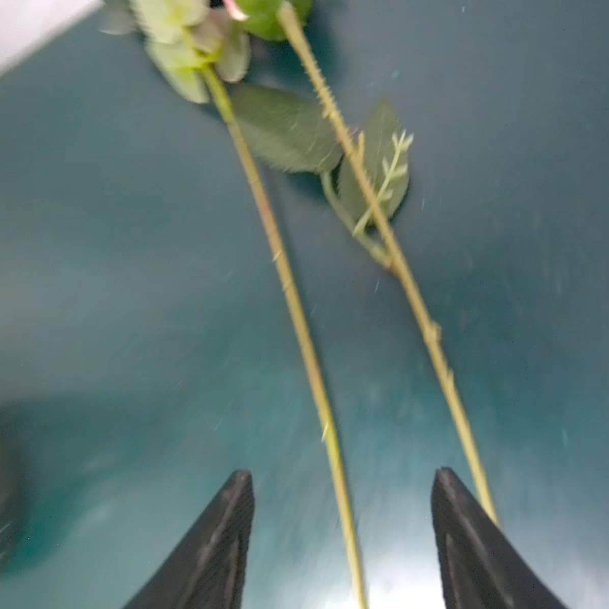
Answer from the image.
remaining stroke from the gripper tips to the thin stem at (290, 22): 13.2cm
lateral and vertical TCP move to the thin stem at (290, 22): left by 2.2cm, then up by 12.2cm
